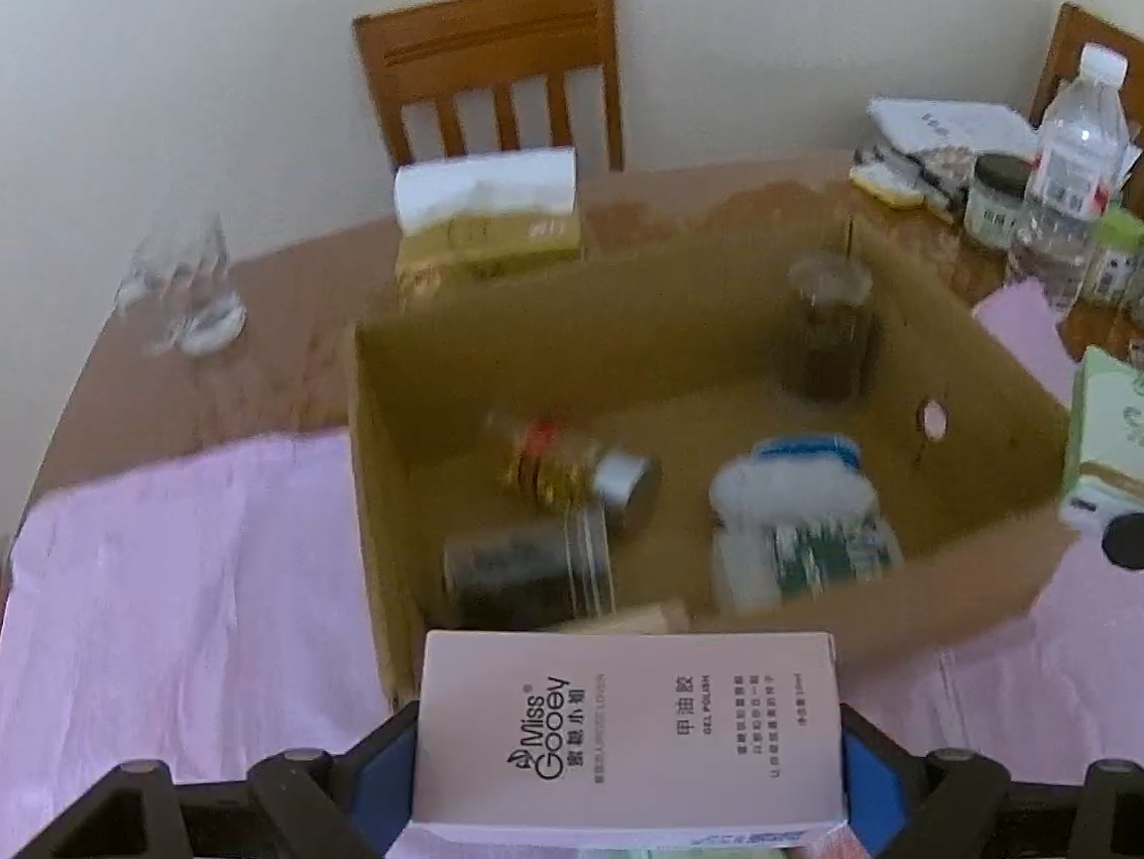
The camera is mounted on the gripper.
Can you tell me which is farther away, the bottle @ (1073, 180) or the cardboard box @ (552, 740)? The bottle, it's more distant.
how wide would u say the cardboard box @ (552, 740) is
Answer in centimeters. Somewhere near 3.8 cm.
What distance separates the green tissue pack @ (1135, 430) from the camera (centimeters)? Its depth is about 18.7 cm.
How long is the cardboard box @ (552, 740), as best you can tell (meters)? Approximately 0.074 m.
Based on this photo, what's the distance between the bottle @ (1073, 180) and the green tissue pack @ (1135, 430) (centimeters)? The distance is about 33.4 cm.
